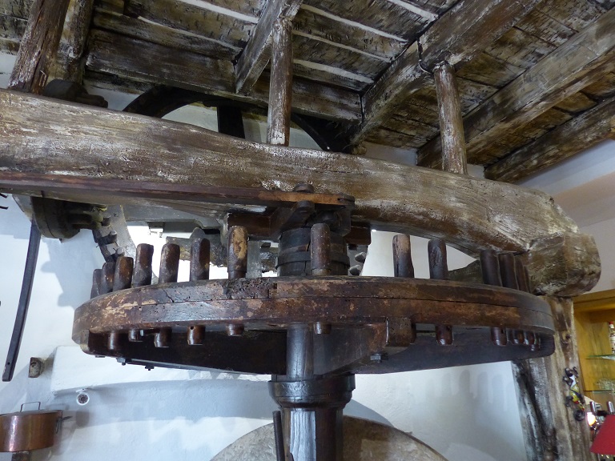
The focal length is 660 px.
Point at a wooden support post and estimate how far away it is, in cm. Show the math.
Position in the image: (551, 395)
Edges: (551, 459), (552, 298)
Span in the image = √((552 - 551)² + (459 - 298)²) = 161 px
True span ≈ 60.0 cm
Depth = focal length × true span / span in the image = 660 × 60.0 / 161 = 246.0 cm
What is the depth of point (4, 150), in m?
1.907
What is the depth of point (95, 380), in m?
2.668
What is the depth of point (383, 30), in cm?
268.3
